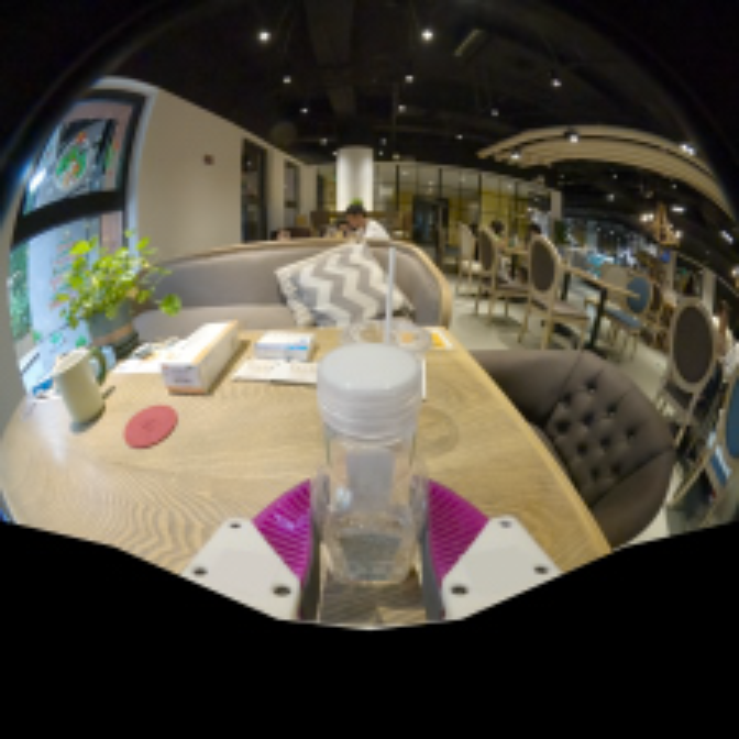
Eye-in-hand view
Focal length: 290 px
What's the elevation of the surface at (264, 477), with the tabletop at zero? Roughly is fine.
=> 0.00 m.
